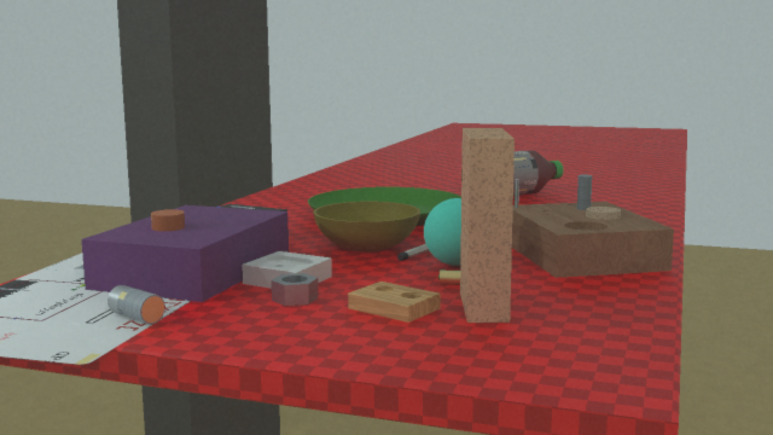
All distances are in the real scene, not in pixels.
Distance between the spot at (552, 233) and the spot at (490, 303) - 18.1 cm
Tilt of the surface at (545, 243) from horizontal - 90°
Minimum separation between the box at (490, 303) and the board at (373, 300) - 2.2 cm
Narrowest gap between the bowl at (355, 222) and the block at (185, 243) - 3.6 cm
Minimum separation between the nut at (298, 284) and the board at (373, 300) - 3.9 cm
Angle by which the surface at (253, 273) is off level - 90°
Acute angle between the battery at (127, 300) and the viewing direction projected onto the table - 50°
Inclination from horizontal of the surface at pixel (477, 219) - 90°
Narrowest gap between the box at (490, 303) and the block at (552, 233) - 9.0 cm
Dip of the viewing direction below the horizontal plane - 12°
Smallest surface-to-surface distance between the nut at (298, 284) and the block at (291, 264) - 0.5 cm
